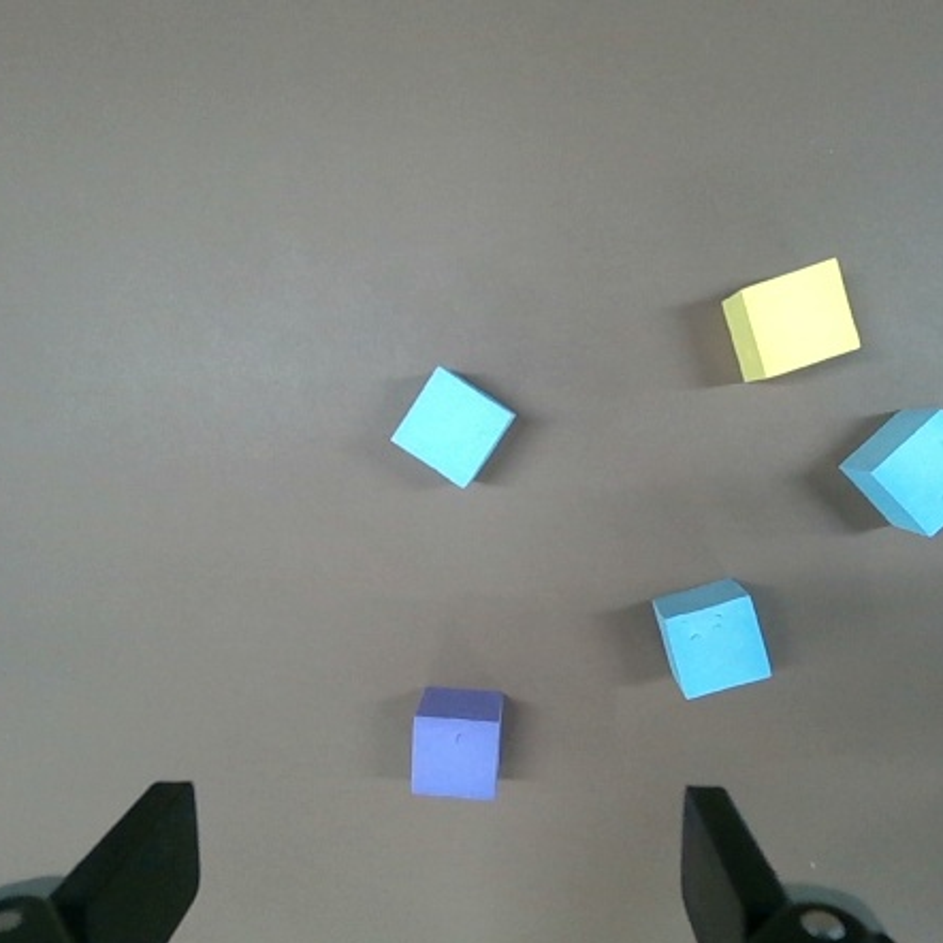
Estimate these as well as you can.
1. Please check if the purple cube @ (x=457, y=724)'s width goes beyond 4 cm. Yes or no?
yes
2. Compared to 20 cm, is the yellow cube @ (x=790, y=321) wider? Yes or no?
no
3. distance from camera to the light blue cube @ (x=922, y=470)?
53.7 cm
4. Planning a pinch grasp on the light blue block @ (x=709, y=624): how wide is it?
6.4 cm
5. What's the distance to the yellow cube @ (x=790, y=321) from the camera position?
52.9 cm
